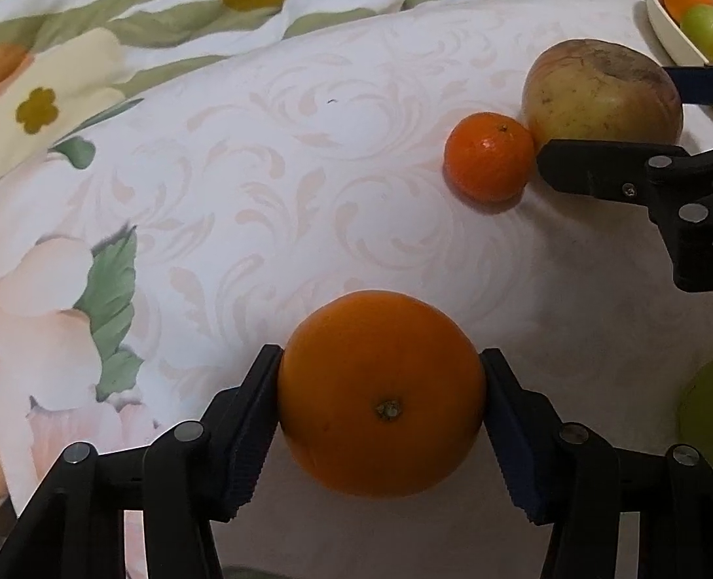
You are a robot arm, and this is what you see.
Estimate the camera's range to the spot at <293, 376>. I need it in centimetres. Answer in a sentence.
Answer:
The spot at <293, 376> lies at roughly 10 cm from the camera.
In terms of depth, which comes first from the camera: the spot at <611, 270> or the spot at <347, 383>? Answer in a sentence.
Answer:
Of the spot at <611, 270> and the spot at <347, 383>, nearest the camera position is the spot at <347, 383>.
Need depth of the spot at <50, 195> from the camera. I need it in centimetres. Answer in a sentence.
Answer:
Along the camera's viewing axis, the spot at <50, 195> is 16 cm out.
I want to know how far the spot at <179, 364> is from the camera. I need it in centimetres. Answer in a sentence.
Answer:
The depth at the spot at <179, 364> is 14 cm.
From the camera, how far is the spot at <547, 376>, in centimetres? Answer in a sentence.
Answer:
The spot at <547, 376> is at a depth of 14 cm.
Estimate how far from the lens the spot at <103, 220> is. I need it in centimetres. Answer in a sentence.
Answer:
The distance from the camera to the spot at <103, 220> is 15 cm.
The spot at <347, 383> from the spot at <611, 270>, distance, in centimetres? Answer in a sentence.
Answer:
From the spot at <347, 383> to the spot at <611, 270> it is 13 cm.
